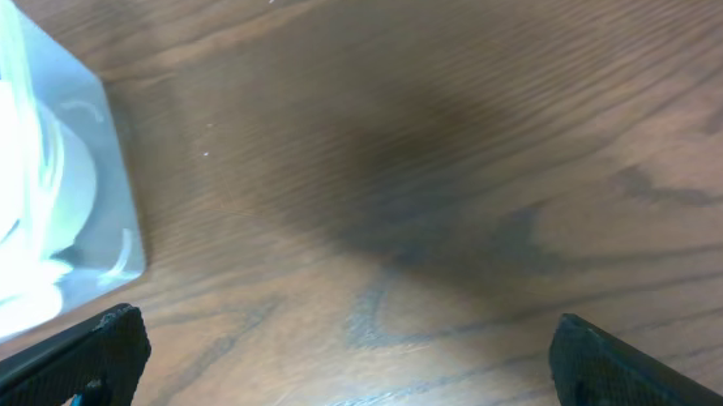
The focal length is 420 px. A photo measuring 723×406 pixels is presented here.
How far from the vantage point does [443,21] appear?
27.9 cm

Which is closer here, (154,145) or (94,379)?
(94,379)

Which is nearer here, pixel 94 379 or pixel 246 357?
pixel 94 379

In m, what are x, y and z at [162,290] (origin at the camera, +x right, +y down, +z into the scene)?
(-0.125, 0.055, 0.260)

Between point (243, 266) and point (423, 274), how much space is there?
0.354 ft

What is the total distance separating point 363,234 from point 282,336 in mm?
75

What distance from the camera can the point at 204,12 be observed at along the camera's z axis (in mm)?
310

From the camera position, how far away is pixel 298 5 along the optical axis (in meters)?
0.299

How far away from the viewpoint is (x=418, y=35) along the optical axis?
10.99 inches

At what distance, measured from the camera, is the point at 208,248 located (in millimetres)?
263

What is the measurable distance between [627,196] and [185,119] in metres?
0.278

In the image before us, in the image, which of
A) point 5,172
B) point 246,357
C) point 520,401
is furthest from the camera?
point 5,172

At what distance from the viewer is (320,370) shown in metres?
0.236

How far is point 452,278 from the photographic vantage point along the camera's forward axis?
0.782 ft

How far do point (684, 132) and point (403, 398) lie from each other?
212 mm

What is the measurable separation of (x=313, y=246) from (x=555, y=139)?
154 millimetres

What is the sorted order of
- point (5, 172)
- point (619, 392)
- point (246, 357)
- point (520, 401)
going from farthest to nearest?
point (5, 172) > point (246, 357) > point (520, 401) > point (619, 392)

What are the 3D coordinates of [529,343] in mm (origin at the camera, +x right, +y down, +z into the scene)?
(87, 73, 225)

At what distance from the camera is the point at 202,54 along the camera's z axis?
0.301 metres

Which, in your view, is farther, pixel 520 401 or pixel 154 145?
pixel 154 145

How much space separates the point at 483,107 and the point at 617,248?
0.107 meters

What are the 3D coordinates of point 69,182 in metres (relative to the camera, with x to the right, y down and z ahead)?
(-0.161, -0.011, 0.225)

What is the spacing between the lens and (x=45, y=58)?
0.237 meters
